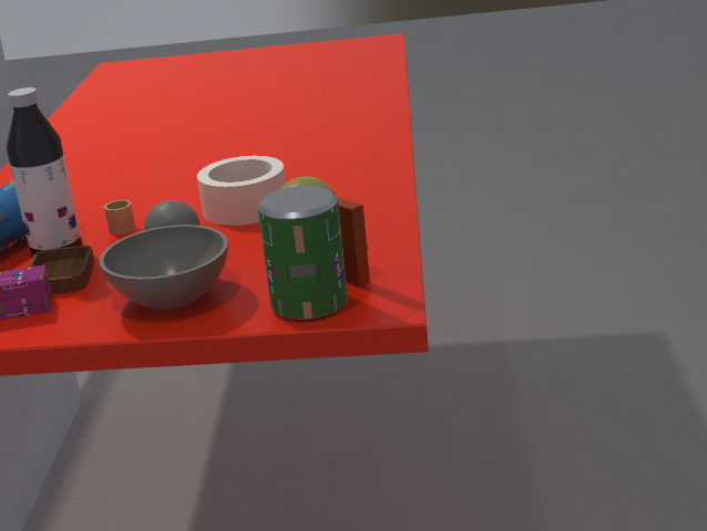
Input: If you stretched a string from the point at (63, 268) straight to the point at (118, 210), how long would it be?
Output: 4.3 inches.
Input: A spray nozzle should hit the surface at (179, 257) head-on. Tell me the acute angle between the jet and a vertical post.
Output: 51°.
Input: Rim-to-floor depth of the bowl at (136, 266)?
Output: 1.9 inches.
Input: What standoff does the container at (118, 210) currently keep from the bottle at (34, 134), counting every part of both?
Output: 1.5 inches.
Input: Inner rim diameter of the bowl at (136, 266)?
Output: 4.7 inches.
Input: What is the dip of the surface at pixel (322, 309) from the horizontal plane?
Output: 89°.
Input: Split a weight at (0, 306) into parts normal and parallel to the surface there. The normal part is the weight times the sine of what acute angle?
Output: 0°.
